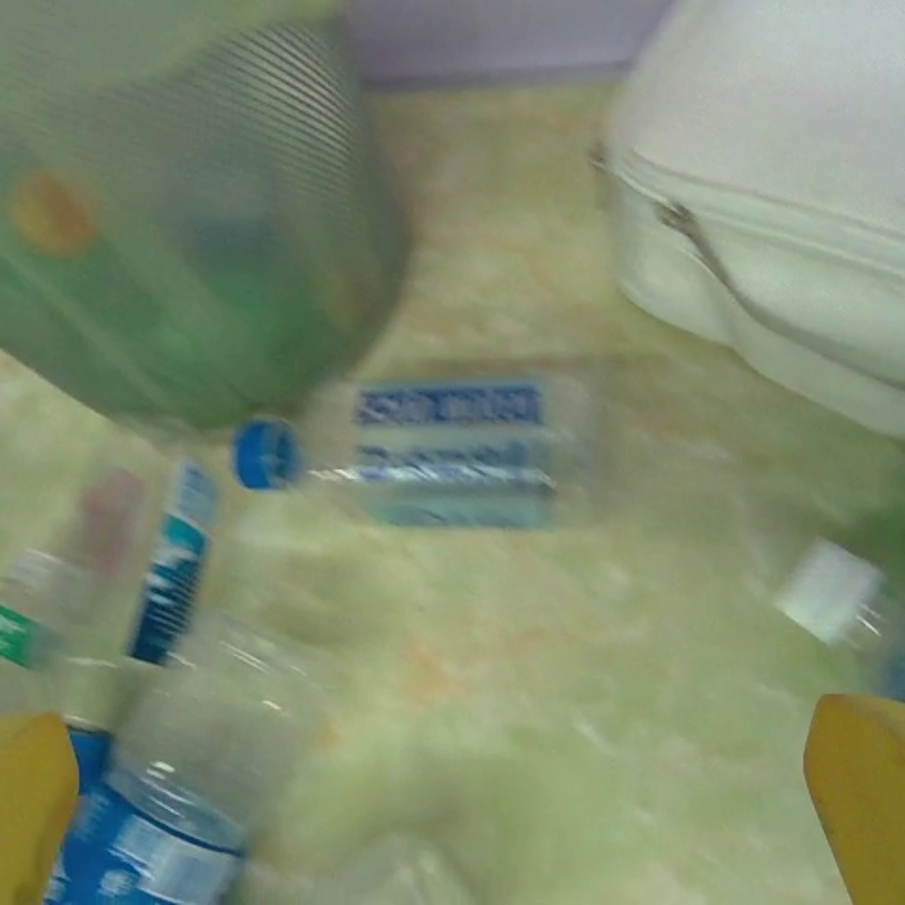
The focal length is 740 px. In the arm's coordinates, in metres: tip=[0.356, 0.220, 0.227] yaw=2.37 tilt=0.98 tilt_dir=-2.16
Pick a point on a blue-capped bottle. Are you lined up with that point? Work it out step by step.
Blue-capped bottle: at (483, 451)
Spot straight below the gripper: (589, 823)
Gap right in the picture ≈ -0.019 m
Gap up in the picture ≈ 0.127 m
Picture right, in the arm's axes = (cos(yaw), sin(yaw)) = (cos(2.37), sin(2.37)) = (-0.717, 0.697)
Picture up, in the arm's axes = (-sin(yaw), cos(yaw)) = (-0.697, -0.717)
Move = gap right × picture right + gap up × picture up = -0.019 × (-0.717, 0.697) + 0.127 × (-0.697, -0.717) = (-0.075, -0.104) m
Target = tip + move = (0.356, 0.220) + (-0.075, -0.104) = (0.281, 0.116) m
Length of the move = √((-0.075)² + (-0.104)²) = 0.128 m
Lined up (within 0.02 m)? 0.128 ≥ 0.02, so no
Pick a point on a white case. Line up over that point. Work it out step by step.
White case: at (815, 159)
Spot straight below the gripper: (589, 823)
Gap right in the picture ≈ 0.115 m
Gap up in the picture ≈ 0.202 m
Picture right, in the arm's axes = (cos(yaw), sin(yaw)) = (cos(2.37), sin(2.37)) = (-0.717, 0.697)
Picture up, in the arm's axes = (-sin(yaw), cos(yaw)) = (-0.697, -0.717)
Move = gap right × picture right + gap up × picture up = 0.115 × (-0.717, 0.697) + 0.202 × (-0.697, -0.717) = (-0.223, -0.065) m
Target = tip + move = (0.356, 0.220) + (-0.223, -0.065) = (0.133, 0.155) m
Length of the move = √((-0.223)² + (-0.065)²) = 0.232 m
Already lined up (within 0.02 m)? 0.232 ≥ 0.02, so no
